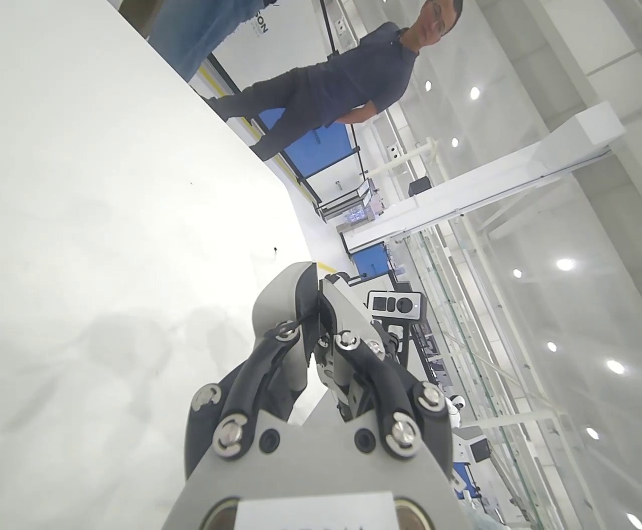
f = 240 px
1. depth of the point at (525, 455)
It's 12.7 feet away.
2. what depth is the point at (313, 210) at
That's 12.4 feet.
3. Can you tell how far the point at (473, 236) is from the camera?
I'd say 14.0 feet.
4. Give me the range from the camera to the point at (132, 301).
Roughly 0.6 feet.
